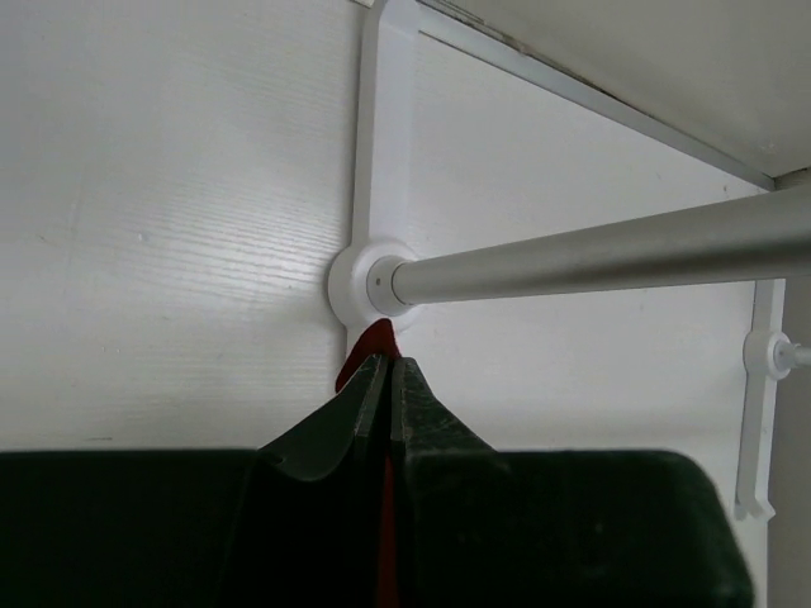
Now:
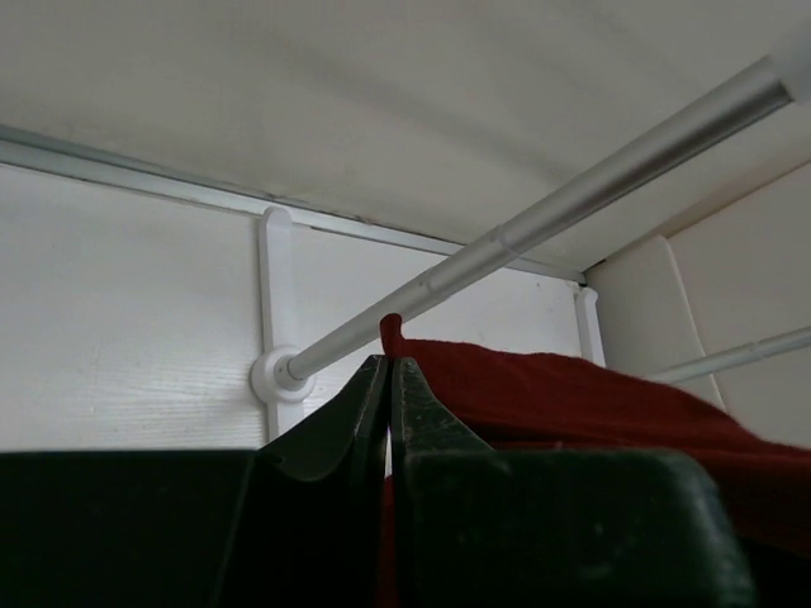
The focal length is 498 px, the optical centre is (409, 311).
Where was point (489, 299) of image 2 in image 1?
[663, 200]
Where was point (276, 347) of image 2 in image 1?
[374, 240]
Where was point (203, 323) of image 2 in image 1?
[259, 181]
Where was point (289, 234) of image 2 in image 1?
[413, 47]
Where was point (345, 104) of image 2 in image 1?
out of view
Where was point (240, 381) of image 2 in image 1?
[309, 286]
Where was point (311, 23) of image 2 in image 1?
out of view
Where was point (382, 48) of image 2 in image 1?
out of view
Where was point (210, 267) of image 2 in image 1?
[279, 84]
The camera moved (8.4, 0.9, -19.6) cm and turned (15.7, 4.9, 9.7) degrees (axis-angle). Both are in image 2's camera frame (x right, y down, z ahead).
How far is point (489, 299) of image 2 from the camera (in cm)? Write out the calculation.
Same point in image 1: (663, 200)
Lens distortion: small
Without the rotation = (663, 200) rotated by (-15.7, -4.9, -9.7) degrees = (595, 304)
Shift in x = 595 - 489 = 106 px
Pixels from centre = 595 - 409 = 186 px
Depth = (focal length * move right - pixels from centre * move ahead) / shift = (498 * 8.4 - 186 * (-19.6)) / 106 = (4183.2 - (-3645.6)) / 106 = 7828.8 / 106 = 73.9 cm
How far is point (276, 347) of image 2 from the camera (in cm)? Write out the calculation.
Same point in image 1: (374, 240)
Lens distortion: small
Without the rotation = (374, 240) rotated by (-15.7, -4.9, -9.7) degrees = (331, 387)
Shift in x = 331 - 276 = 55 px
Pixels from centre = 331 - 409 = -78 px
Depth = (focal length * move right - pixels from centre * move ahead) / shift = (498 * 8.4 - (-78) * (-19.6)) / 55 = (4183.2 - 1528.8) / 55 = 2654.4 / 55 = 48.3 cm
